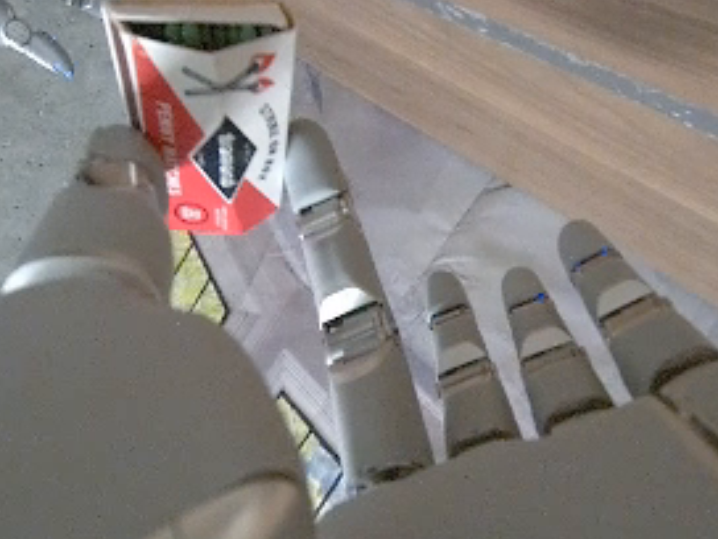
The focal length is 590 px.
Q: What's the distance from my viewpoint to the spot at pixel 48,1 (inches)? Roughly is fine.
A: approximately 31 inches
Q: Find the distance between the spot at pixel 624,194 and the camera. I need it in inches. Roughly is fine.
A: approximately 15 inches
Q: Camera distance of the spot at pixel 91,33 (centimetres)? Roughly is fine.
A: approximately 83 centimetres
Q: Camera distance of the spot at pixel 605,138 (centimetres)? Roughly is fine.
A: approximately 32 centimetres
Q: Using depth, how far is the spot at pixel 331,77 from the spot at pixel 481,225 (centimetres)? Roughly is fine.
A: approximately 26 centimetres
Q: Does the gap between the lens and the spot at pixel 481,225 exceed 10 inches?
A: yes
